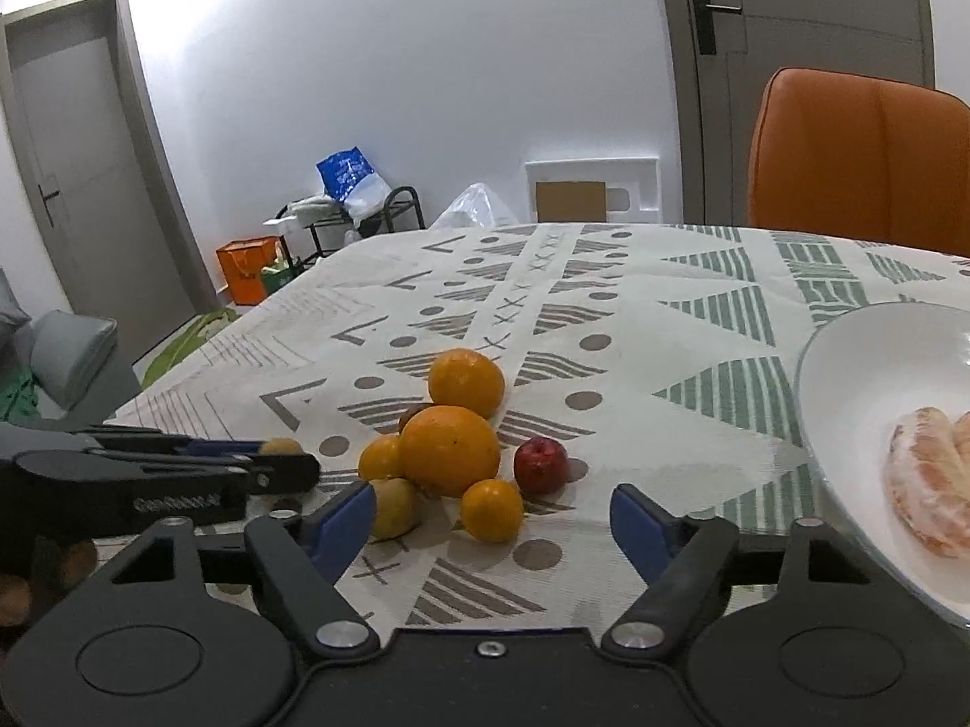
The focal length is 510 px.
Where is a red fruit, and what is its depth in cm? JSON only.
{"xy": [541, 464], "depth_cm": 20.4}
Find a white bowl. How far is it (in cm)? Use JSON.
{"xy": [841, 357], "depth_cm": 19.9}
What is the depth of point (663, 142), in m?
1.431
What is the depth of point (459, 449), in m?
0.200
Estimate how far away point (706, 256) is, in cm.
36.5
